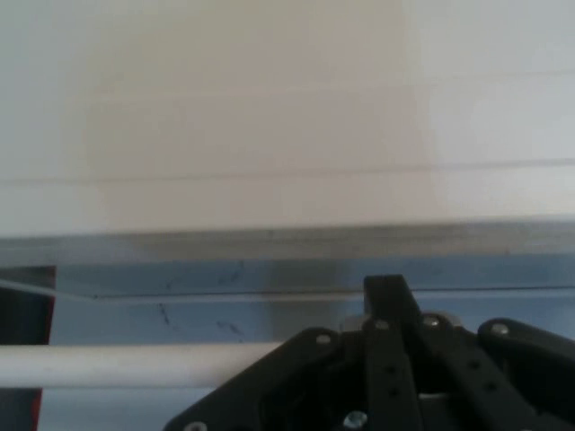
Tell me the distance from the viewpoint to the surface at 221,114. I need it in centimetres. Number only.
20.3
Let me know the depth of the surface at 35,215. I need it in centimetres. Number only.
19.9
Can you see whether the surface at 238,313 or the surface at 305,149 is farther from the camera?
surface at 238,313
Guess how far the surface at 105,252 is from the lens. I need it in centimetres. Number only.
21.9
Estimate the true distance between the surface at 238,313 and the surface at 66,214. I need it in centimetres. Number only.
31.1
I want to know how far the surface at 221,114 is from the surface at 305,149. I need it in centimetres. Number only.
3.5
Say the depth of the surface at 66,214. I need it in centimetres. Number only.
19.8
